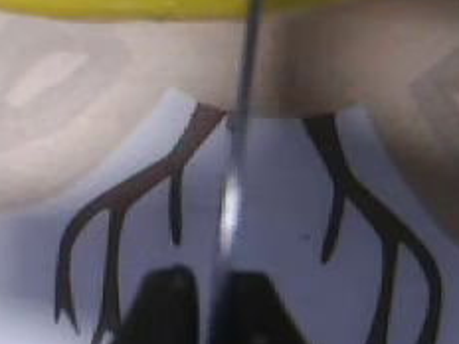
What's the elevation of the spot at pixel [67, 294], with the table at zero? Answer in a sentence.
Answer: Measured up from the table, the spot at pixel [67, 294] is at 0.0 cm.
